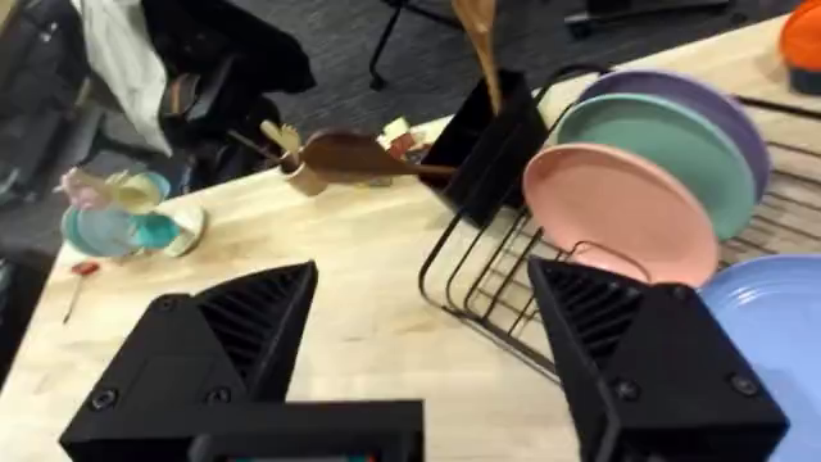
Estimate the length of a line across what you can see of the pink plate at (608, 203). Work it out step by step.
Physical size ≈ 16.9 cm
Opposite edges: (524, 184), (715, 239)
Size in pixels = √((715 − 524)² + (239 − 184)²) = 199 px
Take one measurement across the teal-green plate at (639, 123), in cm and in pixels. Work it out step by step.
Physical size ≈ 15.5 cm
Opposite edges: (584, 101), (754, 203)
Size in pixels = √((754 − 584)² + (203 − 101)²) = 198 px
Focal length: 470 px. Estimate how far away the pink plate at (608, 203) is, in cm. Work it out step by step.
Depth = focal length × physical size ÷ size in pixels = 470 × 16.9 ÷ 199 = 39.9 cm
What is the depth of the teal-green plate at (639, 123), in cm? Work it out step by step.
Depth = focal length × physical size ÷ size in pixels = 470 × 15.5 ÷ 198 = 36.8 cm
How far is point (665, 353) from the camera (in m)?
0.145
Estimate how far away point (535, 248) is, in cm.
52.8
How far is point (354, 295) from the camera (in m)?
0.620
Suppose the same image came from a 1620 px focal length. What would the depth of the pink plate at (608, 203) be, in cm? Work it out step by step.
Depth = focal length × physical size ÷ size in pixels = 1620 × 16.9 ÷ 199 = 137.6 cm
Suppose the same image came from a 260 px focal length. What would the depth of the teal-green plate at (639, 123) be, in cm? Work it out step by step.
Depth = focal length × physical size ÷ size in pixels = 260 × 15.5 ÷ 198 = 20.4 cm
